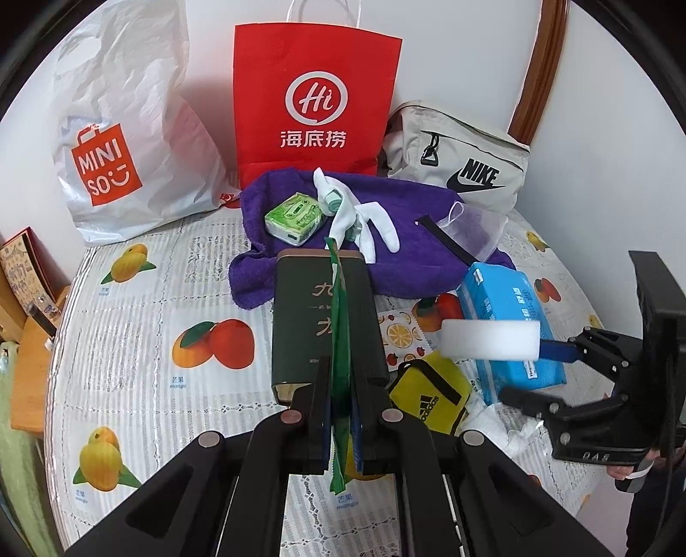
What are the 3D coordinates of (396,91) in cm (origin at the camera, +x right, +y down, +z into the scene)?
(11.6, -41.4, 40.1)

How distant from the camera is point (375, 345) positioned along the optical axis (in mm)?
180

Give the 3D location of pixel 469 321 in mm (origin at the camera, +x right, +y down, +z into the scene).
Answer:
(107, 19, 196)

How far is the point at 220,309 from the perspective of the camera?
0.248m

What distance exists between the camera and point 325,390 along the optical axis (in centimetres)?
8.5

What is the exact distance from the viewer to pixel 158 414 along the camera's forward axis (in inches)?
6.79

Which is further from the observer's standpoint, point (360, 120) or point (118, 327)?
point (360, 120)

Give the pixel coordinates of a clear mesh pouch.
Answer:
(476, 227)

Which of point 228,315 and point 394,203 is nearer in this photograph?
point 228,315

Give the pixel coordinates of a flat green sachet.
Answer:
(341, 343)

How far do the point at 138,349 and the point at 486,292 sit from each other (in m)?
0.360

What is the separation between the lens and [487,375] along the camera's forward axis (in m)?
0.226

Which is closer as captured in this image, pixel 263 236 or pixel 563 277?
pixel 263 236

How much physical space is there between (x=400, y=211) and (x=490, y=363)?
27.0 centimetres

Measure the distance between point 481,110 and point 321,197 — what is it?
0.551m

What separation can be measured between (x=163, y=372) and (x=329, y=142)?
0.365 meters

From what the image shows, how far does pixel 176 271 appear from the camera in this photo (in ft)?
0.875

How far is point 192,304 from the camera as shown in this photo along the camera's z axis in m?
0.246

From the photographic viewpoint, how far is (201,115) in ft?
1.058
